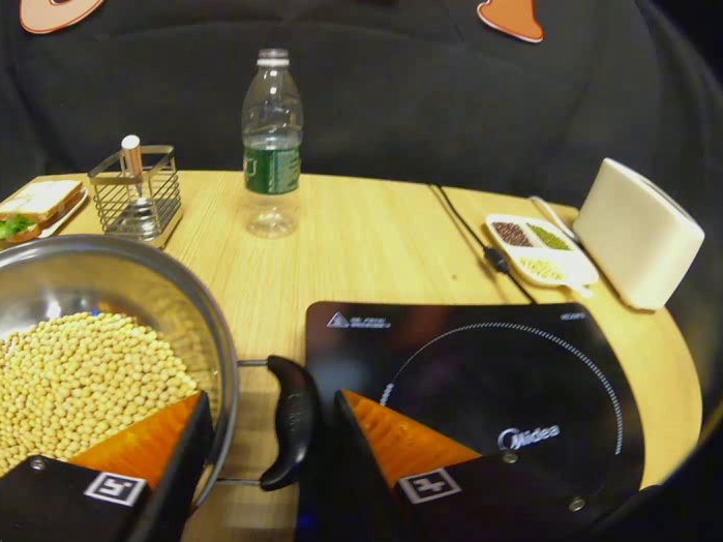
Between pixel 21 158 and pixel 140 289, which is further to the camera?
pixel 21 158

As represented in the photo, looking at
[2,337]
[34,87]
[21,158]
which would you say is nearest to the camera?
[2,337]

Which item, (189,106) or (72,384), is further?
(189,106)

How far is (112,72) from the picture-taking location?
337 mm

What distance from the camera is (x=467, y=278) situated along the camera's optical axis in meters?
0.355

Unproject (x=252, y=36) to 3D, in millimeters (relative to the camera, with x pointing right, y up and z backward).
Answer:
(-134, 411, -368)

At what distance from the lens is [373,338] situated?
218mm

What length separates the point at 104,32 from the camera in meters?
0.275

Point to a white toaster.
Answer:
[639,233]

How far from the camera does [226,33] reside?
0.354 meters

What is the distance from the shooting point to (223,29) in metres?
0.347

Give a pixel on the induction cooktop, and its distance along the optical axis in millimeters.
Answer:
(484, 393), 195 millimeters

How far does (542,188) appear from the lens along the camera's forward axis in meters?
0.651

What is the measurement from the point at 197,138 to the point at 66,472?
1.901 feet

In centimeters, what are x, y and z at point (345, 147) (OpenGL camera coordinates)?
(-1.7, 23.9, -53.5)

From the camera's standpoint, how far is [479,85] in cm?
48.0

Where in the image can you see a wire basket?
(136, 197)

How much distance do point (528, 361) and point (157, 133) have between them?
0.629 metres

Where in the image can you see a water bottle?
(272, 147)

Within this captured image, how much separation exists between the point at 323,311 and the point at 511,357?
0.148 m

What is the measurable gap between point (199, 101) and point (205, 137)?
75 millimetres
